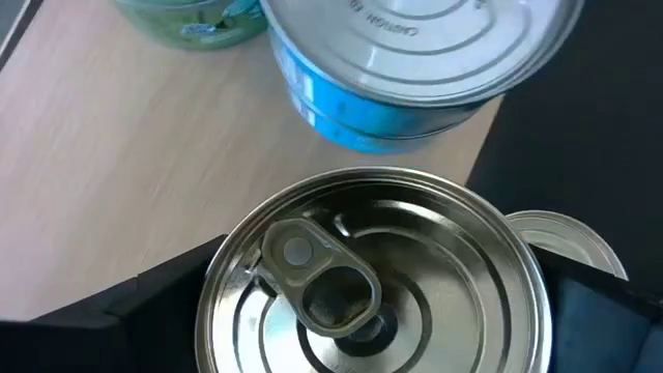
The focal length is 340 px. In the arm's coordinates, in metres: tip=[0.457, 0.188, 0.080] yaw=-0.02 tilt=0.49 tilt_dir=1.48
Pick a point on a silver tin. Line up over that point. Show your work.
Silver tin: at (461, 320)
Going straight down, the gripper lands at: (365, 248)
Gap right in the picture ~ 0.019 m
Gap up in the picture ~ -0.017 m
Picture right, in the arm's axes = (cos(yaw), sin(yaw)) = (cos(-0.02), sin(-0.02)) = (1.000, -0.020)
Picture up, in the arm's axes = (-sin(yaw), cos(yaw)) = (0.020, 1.000)
Move = gap right * picture right + gap up * picture up = 0.019 * (1.000, -0.020) + (-0.017) * (0.020, 1.000) = (0.019, -0.017) m
Target = tip + move = (0.457, 0.188) + (0.019, -0.017) = (0.476, 0.171) m
Length of the move = sqrt(0.019**2 + (-0.017)**2) = 0.025 m
Already lined up (within 0.02 m)? 0.025 >= 0.02, so no
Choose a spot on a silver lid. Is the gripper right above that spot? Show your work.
Silver lid: at (549, 229)
Going straight down, the gripper lands at: (365, 248)
Gap right in the picture ~ 0.085 m
Gap up in the picture ~ 0.007 m
Picture right, in the arm's axes = (cos(yaw), sin(yaw)) = (cos(-0.02), sin(-0.02)) = (1.000, -0.020)
Picture up, in the arm's axes = (-sin(yaw), cos(yaw)) = (0.020, 1.000)
Move = gap right * picture right + gap up * picture up = 0.085 * (1.000, -0.020) + 0.007 * (0.020, 1.000) = (0.085, 0.005) m
Target = tip + move = (0.457, 0.188) + (0.085, 0.005) = (0.542, 0.193) m
Length of the move = sqrt(0.085**2 + 0.005**2) = 0.085 m
Lined up (within 0.02 m)? 0.085 >= 0.02, so no
